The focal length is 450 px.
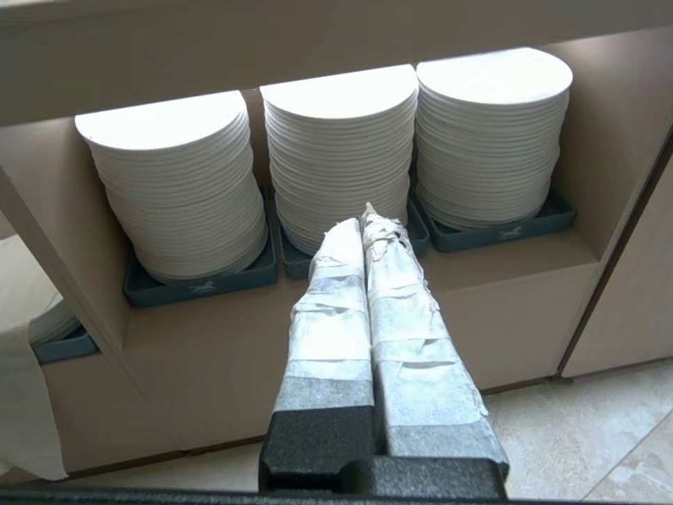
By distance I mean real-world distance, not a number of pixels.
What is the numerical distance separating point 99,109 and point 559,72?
659mm

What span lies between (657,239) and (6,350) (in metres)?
1.042

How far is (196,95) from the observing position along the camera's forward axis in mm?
462

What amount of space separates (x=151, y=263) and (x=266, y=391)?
317mm

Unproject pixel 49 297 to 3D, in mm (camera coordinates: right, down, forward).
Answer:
(-449, 70, 687)

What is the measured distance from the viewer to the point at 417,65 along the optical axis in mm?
733

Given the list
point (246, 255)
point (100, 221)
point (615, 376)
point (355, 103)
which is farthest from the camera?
point (615, 376)

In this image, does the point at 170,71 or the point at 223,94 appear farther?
the point at 223,94

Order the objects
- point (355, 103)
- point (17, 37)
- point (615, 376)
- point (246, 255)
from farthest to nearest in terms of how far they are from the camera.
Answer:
point (615, 376), point (246, 255), point (355, 103), point (17, 37)

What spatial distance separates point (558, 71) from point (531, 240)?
11.08 inches

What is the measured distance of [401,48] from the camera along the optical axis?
470 mm

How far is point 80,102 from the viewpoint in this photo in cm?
44.2

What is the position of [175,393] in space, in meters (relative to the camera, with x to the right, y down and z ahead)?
(-0.291, 0.254, 0.801)

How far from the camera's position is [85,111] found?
450mm

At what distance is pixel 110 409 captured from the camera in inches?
31.36

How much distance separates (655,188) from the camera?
67.1 centimetres

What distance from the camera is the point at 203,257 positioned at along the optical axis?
0.732 metres

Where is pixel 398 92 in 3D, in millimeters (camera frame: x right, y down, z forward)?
(90, -233, 662)

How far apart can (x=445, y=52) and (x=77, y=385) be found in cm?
74.5

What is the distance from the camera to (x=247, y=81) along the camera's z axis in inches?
18.20

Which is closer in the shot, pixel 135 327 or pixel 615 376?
pixel 135 327

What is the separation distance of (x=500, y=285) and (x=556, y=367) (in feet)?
1.149

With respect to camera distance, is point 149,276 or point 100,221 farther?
point 149,276
